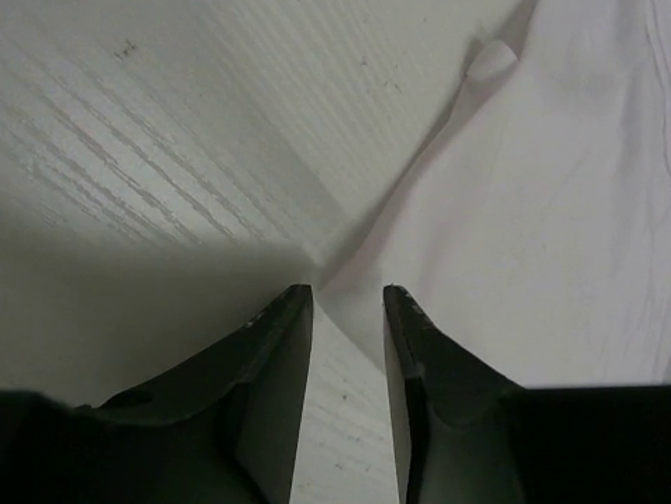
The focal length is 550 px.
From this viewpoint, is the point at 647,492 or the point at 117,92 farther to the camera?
the point at 117,92

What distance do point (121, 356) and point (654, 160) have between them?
326 mm

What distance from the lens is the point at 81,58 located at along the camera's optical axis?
0.104m

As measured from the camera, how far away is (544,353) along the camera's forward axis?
27.1 centimetres

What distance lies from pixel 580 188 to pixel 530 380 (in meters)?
0.096

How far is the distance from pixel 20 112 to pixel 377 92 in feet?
0.301

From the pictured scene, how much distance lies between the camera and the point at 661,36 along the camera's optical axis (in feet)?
0.962

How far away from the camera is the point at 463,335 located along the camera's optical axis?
214mm

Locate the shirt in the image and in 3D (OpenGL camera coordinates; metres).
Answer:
(582, 172), at (0.120, 0.038, -0.259)

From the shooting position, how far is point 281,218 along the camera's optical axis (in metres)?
0.143

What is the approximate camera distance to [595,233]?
0.930ft

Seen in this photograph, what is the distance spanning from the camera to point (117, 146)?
0.112 metres

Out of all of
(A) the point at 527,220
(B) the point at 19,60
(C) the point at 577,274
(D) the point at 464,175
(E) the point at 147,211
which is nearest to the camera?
(B) the point at 19,60

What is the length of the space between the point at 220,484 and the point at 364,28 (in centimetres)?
12.3

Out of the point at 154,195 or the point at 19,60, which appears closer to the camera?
the point at 19,60

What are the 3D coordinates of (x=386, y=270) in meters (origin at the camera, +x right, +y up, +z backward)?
(0.017, -0.006, -0.175)

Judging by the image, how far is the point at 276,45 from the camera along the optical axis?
131 millimetres

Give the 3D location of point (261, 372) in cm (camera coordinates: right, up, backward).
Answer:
(-1.2, -1.9, -8.9)
